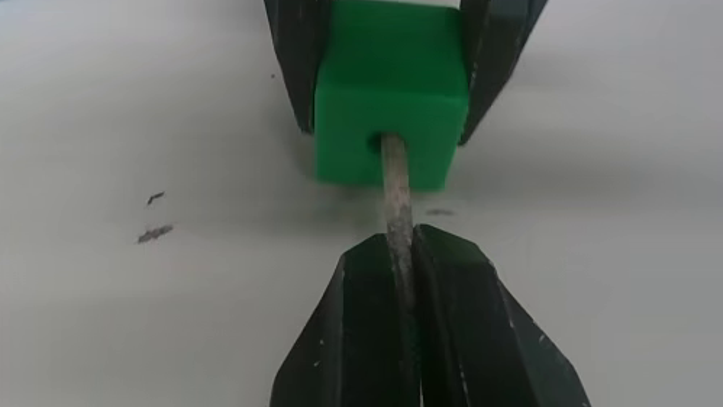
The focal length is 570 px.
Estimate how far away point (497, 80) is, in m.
0.109
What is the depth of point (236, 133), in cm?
13.9
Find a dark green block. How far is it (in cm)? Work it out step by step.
Pixel: (391, 112)
Opposite edges: (316, 88), (468, 100)
Size in the image = sqrt((468 - 316)^2 + (100 - 88)^2) = 152 px
True size: about 2.8 cm
Distance from the camera = focal length * true size / size in the image = 570 * 2.8 / 152 = 10.5 cm
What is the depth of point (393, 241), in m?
0.094
